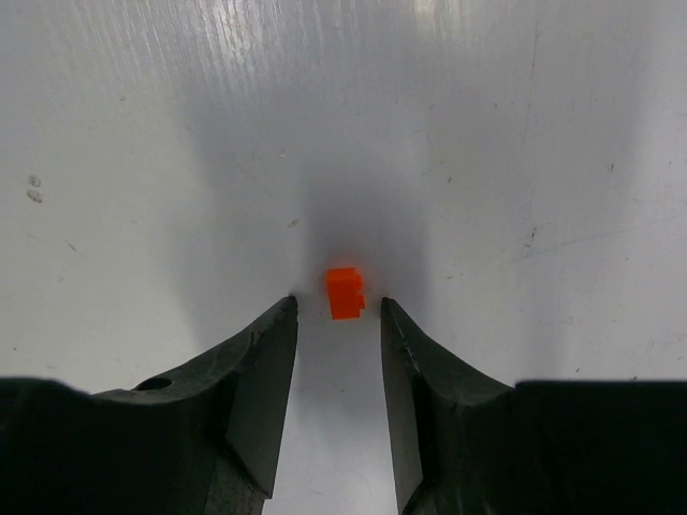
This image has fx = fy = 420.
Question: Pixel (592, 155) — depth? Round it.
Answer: Roughly 5 inches

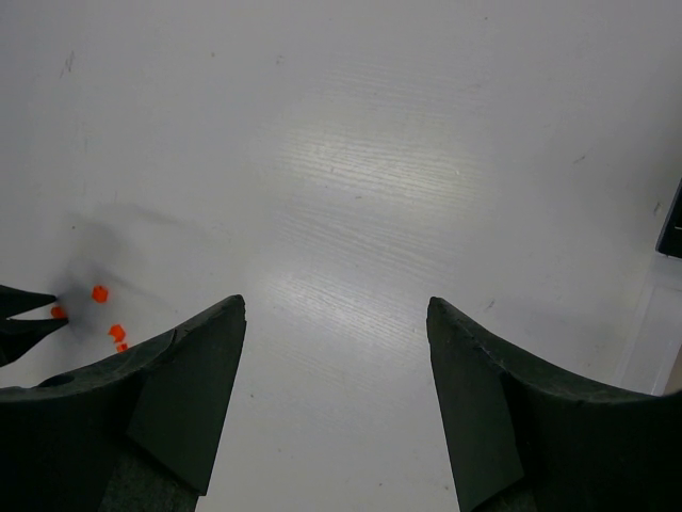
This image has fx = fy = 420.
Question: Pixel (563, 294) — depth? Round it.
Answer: Roughly 11 inches

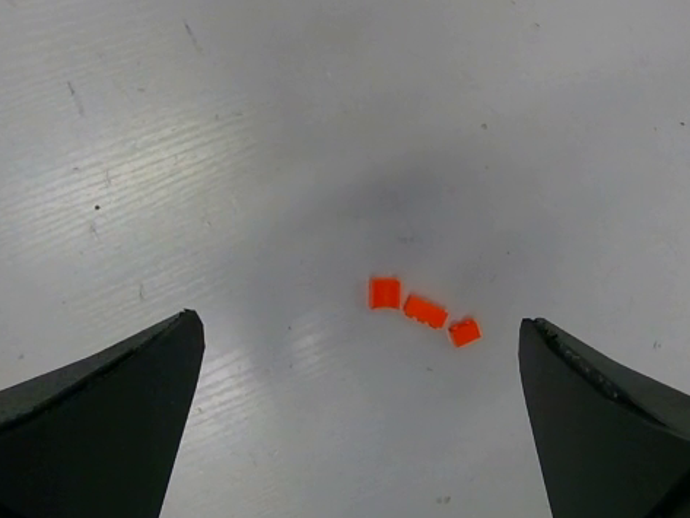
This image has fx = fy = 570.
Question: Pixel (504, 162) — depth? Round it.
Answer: Roughly 13 inches

